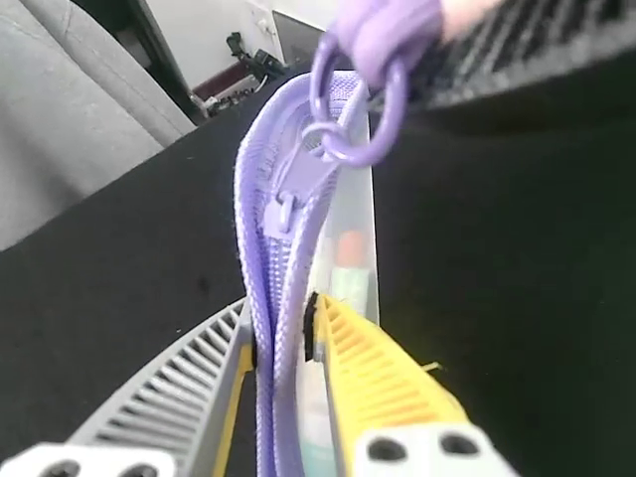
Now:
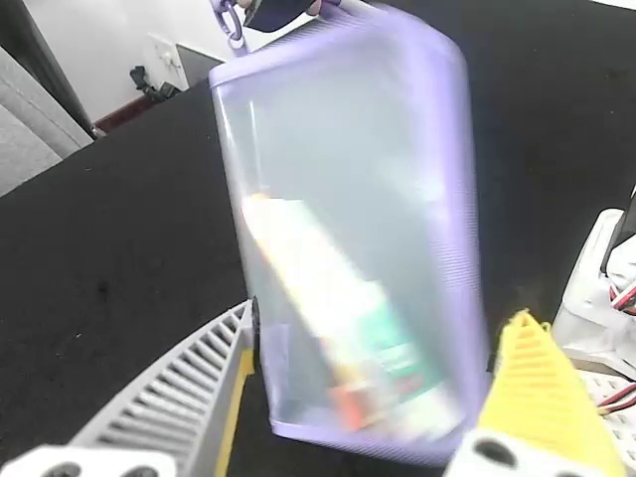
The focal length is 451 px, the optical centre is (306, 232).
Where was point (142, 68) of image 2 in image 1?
[238, 34]
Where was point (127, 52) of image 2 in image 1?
[225, 20]
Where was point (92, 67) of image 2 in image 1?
[192, 35]
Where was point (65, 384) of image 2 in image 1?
hidden
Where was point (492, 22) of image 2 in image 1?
out of view
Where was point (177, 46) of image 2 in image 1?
[273, 12]
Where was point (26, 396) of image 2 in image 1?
hidden
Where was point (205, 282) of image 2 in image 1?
hidden
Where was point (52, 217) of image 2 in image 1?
[152, 215]
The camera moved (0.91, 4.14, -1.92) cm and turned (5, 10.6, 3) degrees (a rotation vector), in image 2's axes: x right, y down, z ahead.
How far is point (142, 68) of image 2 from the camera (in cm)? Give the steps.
Match in image 1: (238, 34)
Lens distortion: small
Corrected for the turn = (238, 34) rotated by (-5, -10.6, -3) degrees = (143, 77)
Disparity in y = 77 - 68 = 9 px, too small to triangulate
Depth ≈ 156.4 cm
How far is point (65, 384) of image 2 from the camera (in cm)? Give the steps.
Match in image 1: hidden, so can't triangulate
Depth ≈ 28.5 cm
